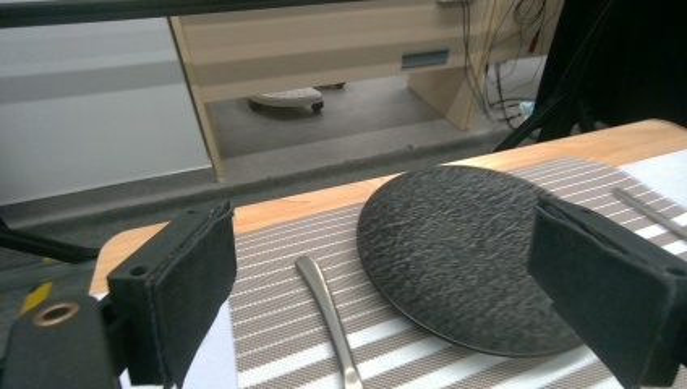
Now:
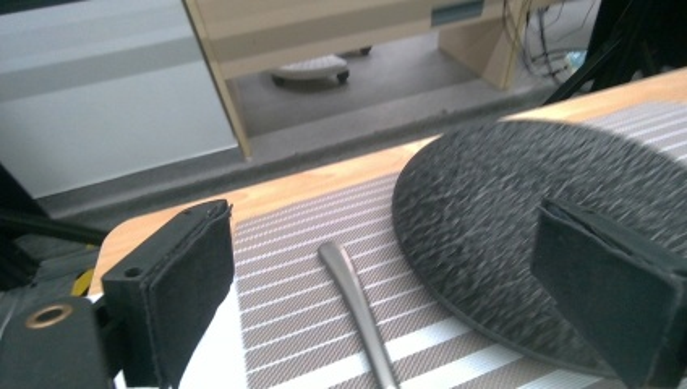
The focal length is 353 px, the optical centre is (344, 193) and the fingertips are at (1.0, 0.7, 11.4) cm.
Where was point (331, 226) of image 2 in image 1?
[305, 244]
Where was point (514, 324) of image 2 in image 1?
[442, 320]
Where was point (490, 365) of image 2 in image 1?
[422, 352]
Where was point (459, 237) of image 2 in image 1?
[408, 256]
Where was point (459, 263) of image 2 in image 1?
[406, 275]
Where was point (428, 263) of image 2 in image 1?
[382, 274]
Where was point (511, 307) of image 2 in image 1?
[441, 309]
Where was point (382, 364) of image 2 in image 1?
[344, 350]
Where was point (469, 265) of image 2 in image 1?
[413, 277]
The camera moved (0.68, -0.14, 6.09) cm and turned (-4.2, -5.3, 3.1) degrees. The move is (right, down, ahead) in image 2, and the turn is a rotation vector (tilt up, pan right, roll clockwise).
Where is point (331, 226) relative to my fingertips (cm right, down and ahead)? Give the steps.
Same point in image 1: (305, 244)
Lens distortion: small
Corrected for the turn = (305, 244) rotated by (4.2, 5.3, -3.1) degrees = (340, 219)
Parallax in x = 340 - 331 = 9 px, too small to triangulate
Depth by eye: about 26.6 cm
Right of the camera = (x - centre x) * depth / focal length = (331 - 344) * 26.6 / 353 = -1.0 cm
Down from the camera = (y - centre y) * depth / focal length = (226 - 193) * 26.6 / 353 = 2.5 cm
From the fingertips = (right, down, depth) - fingertips = (-1.0, 2.5, 26.6) - (1.0, 0.7, 11.4) = (-2.0, 1.8, 15.2) cm
Between the fingers? no
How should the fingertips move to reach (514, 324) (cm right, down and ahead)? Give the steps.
Same point in image 1: (442, 320)
Lens distortion: small
Corrected for the turn = (442, 320) rotated by (4.2, 5.3, -3.1) degrees = (482, 289)
Parallax in y = 289 - 324 = -35 px
Pixels from centre = 289 - 193 = 96 px
Depth = (focal length * move down - pixels from centre * move ahead) / parallax = (353 * (-0.14) - 96 * 6.09) / (-35) = (-49.42 - 584.64) / (-35) = -634.06 / (-35) = 18.1 cm
Right of the camera = (x - centre x) * depth / focal length = (514 - 344) * 18.1 / 353 = 8.7 cm
Down from the camera = (y - centre y) * depth / focal length = (324 - 193) * 18.1 / 353 = 6.7 cm
From the fingertips = (right, down, depth) - fingertips = (8.7, 6.7, 18.1) - (1.0, 0.7, 11.4) = (7.7, 6.0, 6.7) cm
Between the fingers? no
